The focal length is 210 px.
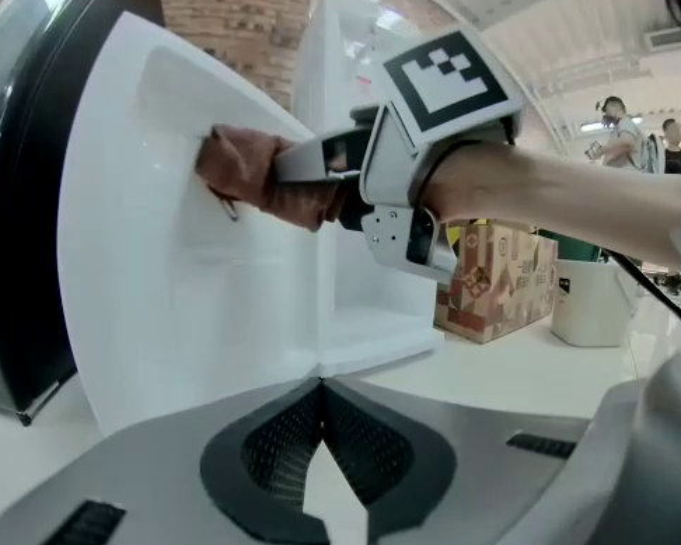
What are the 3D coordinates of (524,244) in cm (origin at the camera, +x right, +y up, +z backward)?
(54.6, 8.3, -51.8)

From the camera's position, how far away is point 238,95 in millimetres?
148

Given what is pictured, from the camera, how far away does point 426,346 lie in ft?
1.435

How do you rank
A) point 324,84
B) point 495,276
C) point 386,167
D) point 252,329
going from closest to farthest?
point 386,167
point 252,329
point 324,84
point 495,276

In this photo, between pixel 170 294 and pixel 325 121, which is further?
pixel 325 121

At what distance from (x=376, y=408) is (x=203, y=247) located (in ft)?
0.606

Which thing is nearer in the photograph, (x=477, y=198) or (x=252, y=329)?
(x=477, y=198)

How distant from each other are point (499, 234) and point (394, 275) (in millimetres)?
291

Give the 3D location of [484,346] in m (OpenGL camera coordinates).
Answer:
(0.368, -0.188, -0.470)

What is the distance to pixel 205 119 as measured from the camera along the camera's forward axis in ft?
0.480

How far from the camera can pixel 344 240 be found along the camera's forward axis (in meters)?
0.542

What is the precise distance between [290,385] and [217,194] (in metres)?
0.179

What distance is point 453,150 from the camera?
0.365 ft

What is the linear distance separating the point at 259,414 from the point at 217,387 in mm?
168

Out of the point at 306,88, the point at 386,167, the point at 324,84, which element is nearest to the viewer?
the point at 386,167

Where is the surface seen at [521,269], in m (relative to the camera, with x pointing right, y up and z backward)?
(0.538, 0.009, -0.524)

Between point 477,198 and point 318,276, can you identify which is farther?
point 318,276

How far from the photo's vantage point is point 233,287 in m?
0.206

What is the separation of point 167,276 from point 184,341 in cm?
5.9

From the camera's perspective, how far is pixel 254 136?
0.158m

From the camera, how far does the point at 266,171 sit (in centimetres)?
17.1

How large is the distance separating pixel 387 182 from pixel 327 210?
0.078 m

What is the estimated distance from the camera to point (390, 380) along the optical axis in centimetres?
35.5
